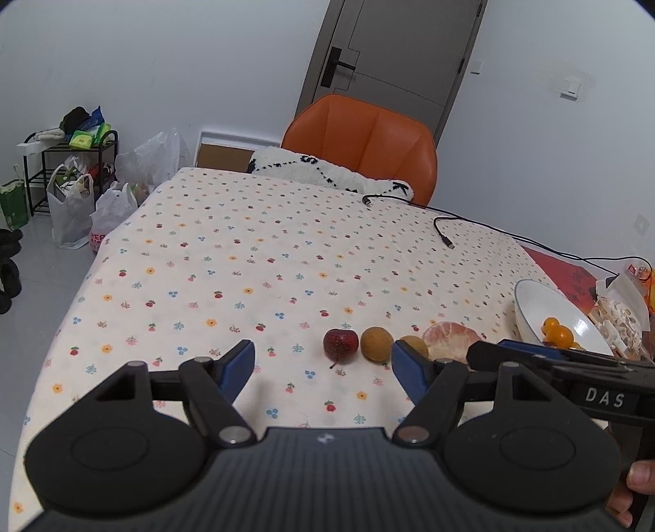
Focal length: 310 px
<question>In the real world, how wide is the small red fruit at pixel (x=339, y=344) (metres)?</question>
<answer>Approximately 0.025 m</answer>
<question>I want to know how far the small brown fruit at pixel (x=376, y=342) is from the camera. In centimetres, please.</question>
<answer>Approximately 21.7 cm</answer>
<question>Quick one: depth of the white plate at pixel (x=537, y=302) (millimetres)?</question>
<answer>Approximately 346 mm</answer>
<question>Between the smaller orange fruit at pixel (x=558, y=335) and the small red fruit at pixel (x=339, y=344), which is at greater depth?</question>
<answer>The smaller orange fruit</answer>
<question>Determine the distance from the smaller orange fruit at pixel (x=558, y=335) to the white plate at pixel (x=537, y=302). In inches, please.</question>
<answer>Approximately 3.3 in</answer>
